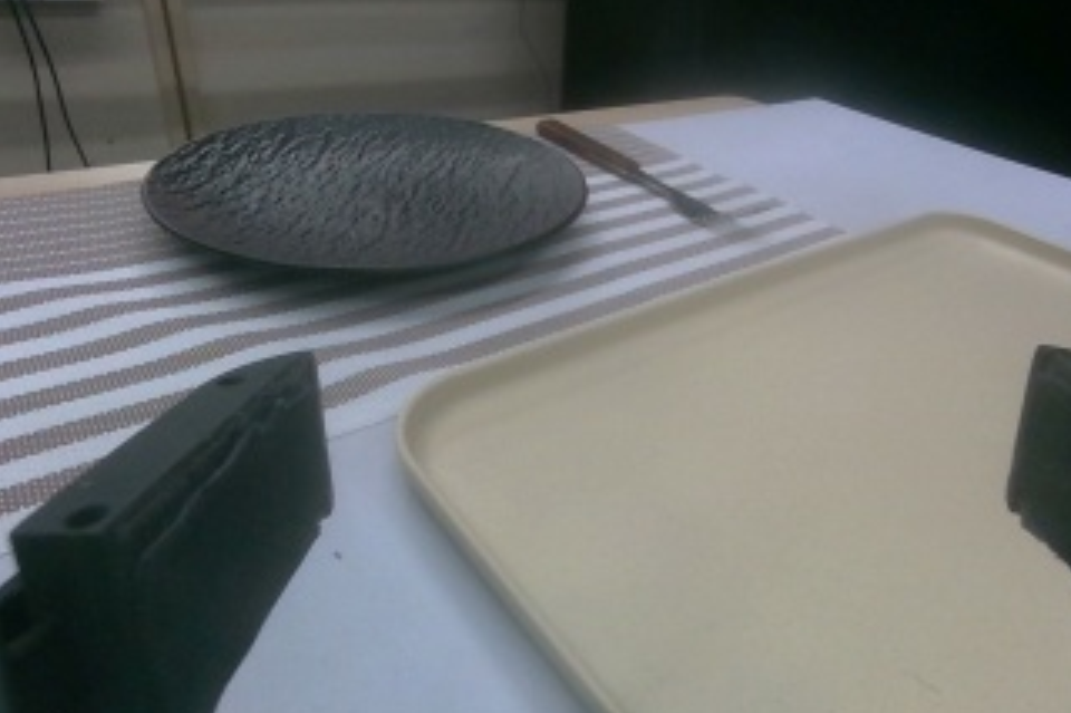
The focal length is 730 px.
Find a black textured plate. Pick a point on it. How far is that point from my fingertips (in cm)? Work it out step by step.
Where the fingertips would meet: at (658, 380), depth ≈ 11.4 cm
Black textured plate: at (386, 192), depth ≈ 38.6 cm
Forward = object depth − fingertip depth = 38.6 − 11.4 = 27.2 cm
Right of the fingertips ≈ -12.1 cm
Down from the fingertips ≈ -8.2 cm
Distance = √(forward² + right² + down²) = √(27.2² + (-12.1)² + (-8.2)²) = 30.9 cm
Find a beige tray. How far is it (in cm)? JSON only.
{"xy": [711, 473], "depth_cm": 23.3}
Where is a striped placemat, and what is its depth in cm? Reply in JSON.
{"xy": [65, 316], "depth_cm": 27.2}
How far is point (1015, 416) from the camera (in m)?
0.278
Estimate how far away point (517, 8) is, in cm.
167.9
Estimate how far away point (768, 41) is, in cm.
115.2
